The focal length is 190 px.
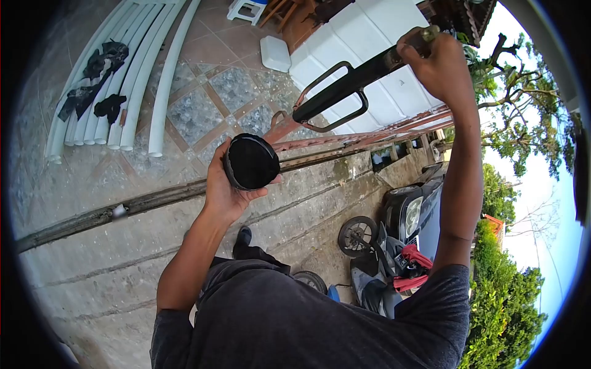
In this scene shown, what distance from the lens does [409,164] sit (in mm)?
3329

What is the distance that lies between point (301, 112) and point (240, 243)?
1132 millimetres

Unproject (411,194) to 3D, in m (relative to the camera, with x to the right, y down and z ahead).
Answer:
(1.551, 0.225, 2.286)

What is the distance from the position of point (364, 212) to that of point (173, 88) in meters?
2.37

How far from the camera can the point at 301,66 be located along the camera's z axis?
1.42m

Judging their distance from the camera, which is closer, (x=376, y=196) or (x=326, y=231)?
(x=326, y=231)

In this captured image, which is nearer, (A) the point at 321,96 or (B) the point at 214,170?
(B) the point at 214,170

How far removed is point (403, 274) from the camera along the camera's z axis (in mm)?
1197

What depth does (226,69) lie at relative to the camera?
1189 millimetres

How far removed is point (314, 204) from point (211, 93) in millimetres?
1330

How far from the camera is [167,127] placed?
0.98 meters

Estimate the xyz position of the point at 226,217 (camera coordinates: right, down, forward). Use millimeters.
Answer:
(-109, 59, 267)

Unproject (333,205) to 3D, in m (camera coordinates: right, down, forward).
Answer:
(0.367, 0.284, 1.967)

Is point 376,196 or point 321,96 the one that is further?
point 376,196

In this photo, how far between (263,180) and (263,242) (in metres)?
1.32

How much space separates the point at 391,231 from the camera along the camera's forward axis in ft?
6.79

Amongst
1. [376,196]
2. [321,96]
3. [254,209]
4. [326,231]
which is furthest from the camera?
[376,196]

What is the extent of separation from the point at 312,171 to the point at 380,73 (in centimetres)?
154.2

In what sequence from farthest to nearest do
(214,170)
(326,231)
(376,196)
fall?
(376,196) → (326,231) → (214,170)

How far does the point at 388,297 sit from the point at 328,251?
2.665ft

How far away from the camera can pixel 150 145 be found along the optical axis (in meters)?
0.78

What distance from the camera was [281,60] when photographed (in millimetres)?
1387

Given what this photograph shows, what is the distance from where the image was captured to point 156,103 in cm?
80.4
